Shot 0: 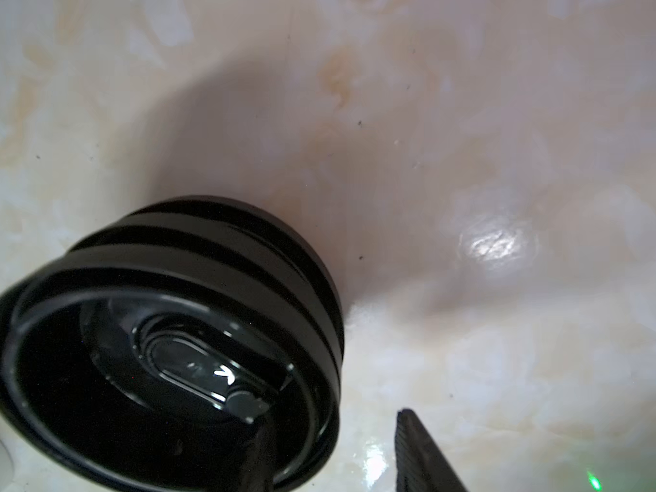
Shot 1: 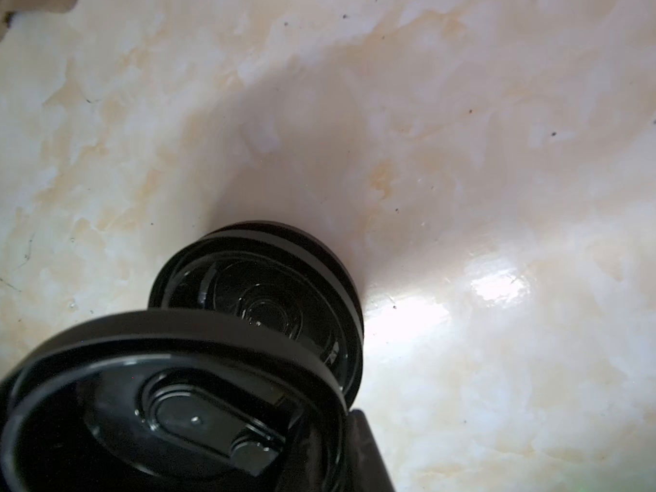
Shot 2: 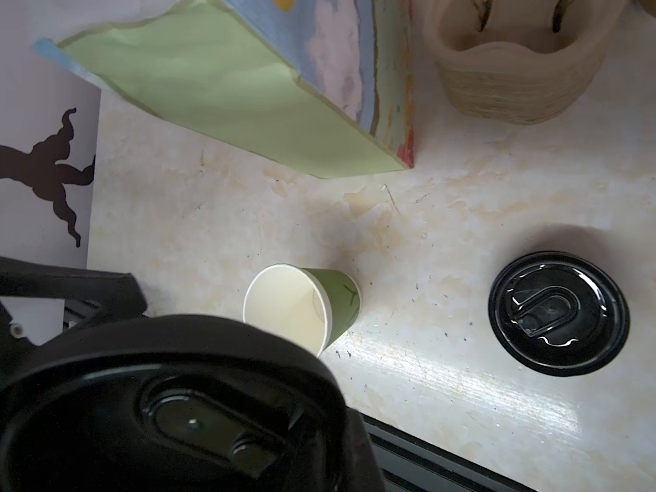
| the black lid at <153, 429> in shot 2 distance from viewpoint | 9.0 centimeters |
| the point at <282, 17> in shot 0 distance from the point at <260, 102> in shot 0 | 2.4 centimeters |
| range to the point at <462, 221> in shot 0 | 10.9 centimeters |
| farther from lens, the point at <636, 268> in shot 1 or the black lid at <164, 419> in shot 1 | the point at <636, 268> in shot 1 |
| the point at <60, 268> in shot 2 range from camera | 13.2 centimeters |
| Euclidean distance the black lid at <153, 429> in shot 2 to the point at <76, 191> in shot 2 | 75.1 centimeters |
